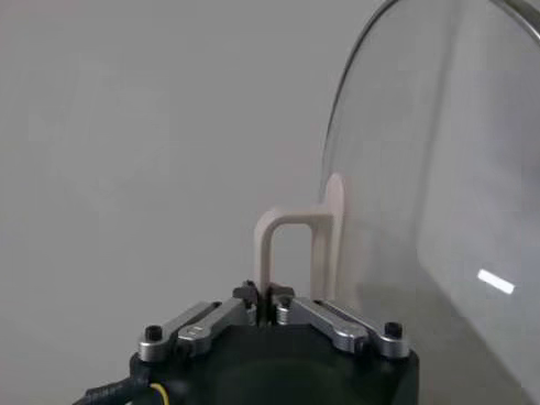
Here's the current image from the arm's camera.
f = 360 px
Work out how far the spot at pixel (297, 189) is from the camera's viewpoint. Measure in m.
About 0.555 m from the camera.

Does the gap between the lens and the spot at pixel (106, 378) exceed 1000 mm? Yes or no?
no

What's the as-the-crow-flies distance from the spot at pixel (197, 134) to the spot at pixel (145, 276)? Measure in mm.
Looks like 258 mm.

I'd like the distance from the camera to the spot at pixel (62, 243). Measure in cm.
Around 58.1 cm.

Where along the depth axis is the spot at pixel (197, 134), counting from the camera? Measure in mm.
529 mm from the camera.

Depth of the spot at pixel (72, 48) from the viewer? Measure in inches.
It's about 19.4 in away.

